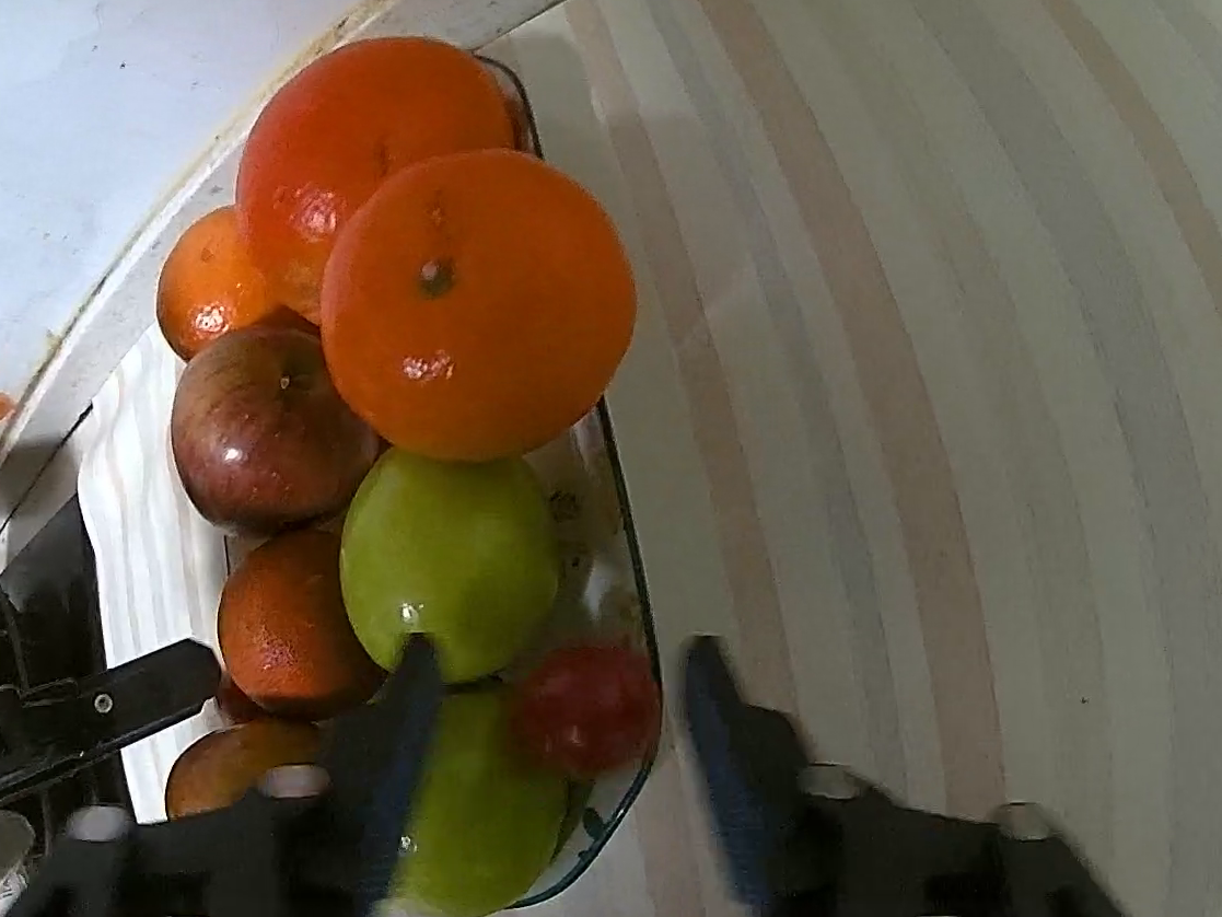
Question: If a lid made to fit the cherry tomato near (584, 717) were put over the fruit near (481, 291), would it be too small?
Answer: Yes.

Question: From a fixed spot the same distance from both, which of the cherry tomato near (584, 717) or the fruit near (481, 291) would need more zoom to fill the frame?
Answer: The cherry tomato.

